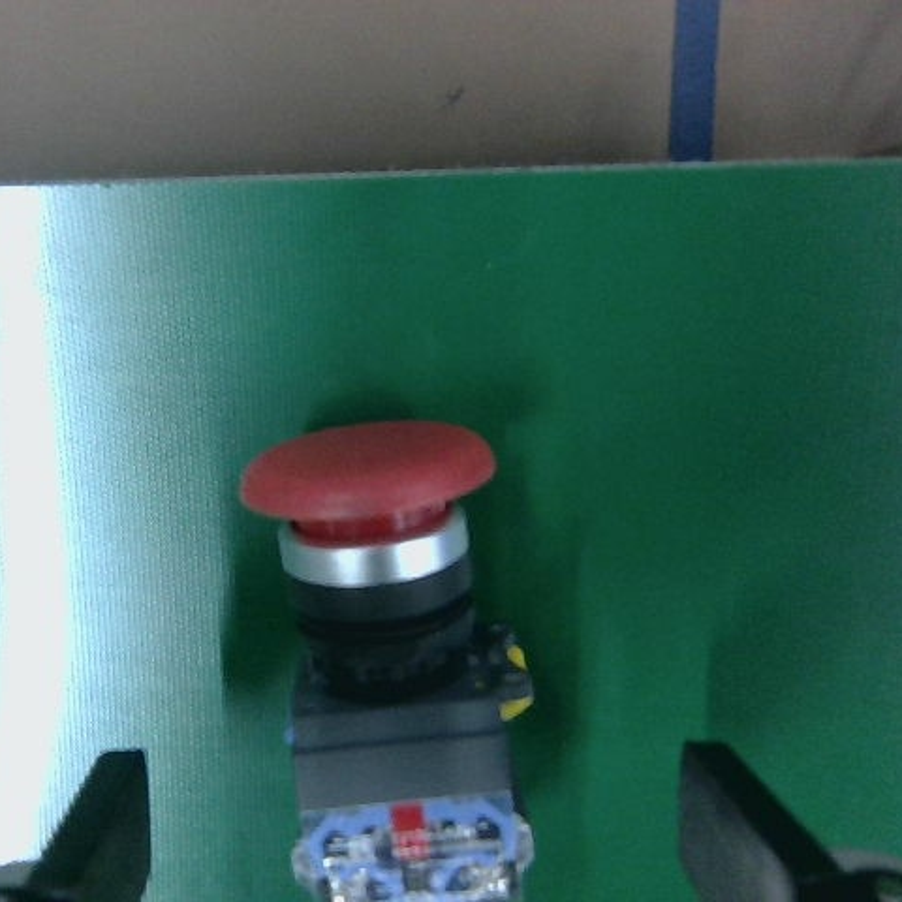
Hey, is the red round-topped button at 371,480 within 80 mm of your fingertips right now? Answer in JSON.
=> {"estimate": true}
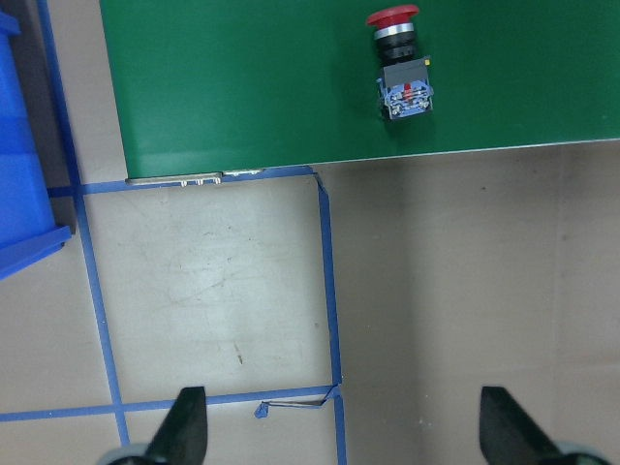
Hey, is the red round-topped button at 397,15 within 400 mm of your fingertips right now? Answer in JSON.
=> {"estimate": true}
